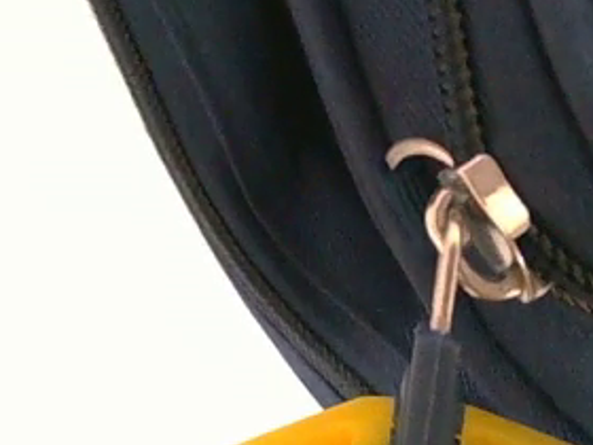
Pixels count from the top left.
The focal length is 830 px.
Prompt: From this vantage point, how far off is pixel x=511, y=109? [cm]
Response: about 9.7 cm

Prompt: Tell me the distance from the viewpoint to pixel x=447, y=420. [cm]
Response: about 7.0 cm

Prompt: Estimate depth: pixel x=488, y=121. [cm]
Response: about 9.9 cm

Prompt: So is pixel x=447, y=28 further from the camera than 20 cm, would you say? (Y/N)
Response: N

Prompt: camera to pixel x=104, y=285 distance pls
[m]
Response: about 0.203 m

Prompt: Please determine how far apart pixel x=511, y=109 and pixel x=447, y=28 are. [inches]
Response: about 0.5 in

